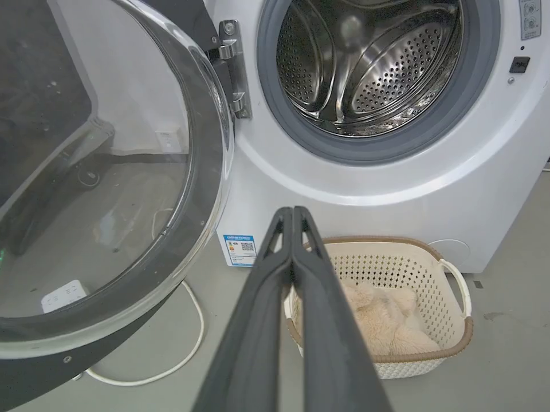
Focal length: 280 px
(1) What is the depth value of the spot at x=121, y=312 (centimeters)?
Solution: 26.1 cm, roughly.
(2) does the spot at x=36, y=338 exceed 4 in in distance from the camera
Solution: Yes
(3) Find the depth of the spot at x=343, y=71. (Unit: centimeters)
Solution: Roughly 73.2 cm.
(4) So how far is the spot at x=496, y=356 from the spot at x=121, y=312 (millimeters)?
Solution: ~649 mm
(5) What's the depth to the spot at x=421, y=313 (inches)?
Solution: I'd estimate 22.0 in.
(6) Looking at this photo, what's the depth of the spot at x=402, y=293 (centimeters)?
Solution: Roughly 58.1 cm.
